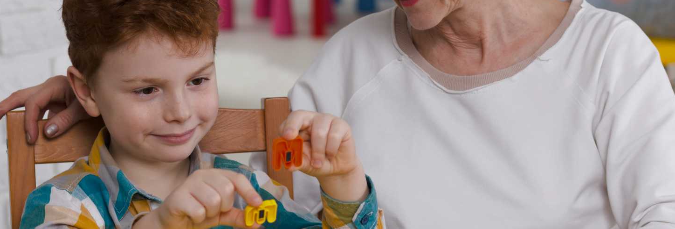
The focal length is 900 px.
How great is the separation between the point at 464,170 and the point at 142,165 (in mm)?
487

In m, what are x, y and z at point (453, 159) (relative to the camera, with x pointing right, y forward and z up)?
(0.18, 1.39, -0.07)

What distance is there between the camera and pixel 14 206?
122 centimetres

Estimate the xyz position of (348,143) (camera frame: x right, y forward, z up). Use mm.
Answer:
(13, 1112, -35)

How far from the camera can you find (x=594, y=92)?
1.32 metres

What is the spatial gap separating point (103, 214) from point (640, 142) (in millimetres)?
742

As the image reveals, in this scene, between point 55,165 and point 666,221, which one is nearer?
point 666,221

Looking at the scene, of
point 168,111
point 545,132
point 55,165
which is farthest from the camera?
point 55,165

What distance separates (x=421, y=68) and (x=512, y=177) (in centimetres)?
23

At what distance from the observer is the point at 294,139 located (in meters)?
1.07

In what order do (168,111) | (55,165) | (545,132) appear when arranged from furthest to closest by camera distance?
(55,165) → (545,132) → (168,111)

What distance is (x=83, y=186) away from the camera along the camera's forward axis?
1163 millimetres

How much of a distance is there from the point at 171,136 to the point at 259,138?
0.24 m

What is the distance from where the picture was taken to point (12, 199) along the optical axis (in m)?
1.22

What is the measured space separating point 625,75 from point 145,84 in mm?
684

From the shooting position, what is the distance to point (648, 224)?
1220mm

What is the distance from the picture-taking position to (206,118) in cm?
120

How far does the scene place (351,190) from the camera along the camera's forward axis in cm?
117

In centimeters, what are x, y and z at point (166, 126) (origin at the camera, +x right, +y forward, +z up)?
(-22, 116, -2)

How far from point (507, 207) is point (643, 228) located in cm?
21

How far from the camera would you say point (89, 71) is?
1.19 meters

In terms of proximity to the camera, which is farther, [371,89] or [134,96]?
[371,89]

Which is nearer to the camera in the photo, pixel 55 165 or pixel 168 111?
pixel 168 111
